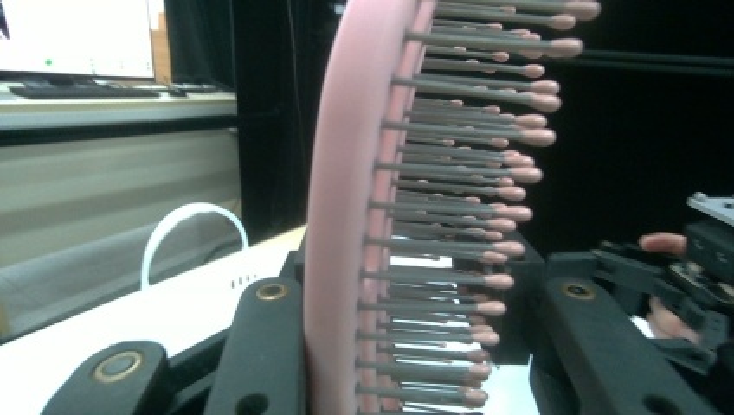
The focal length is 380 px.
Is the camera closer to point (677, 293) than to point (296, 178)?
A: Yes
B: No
A
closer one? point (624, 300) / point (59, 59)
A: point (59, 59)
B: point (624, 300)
B
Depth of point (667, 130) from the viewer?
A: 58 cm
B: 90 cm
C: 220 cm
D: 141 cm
B
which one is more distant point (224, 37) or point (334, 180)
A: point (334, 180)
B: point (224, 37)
B
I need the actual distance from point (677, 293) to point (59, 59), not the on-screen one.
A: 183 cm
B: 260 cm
A
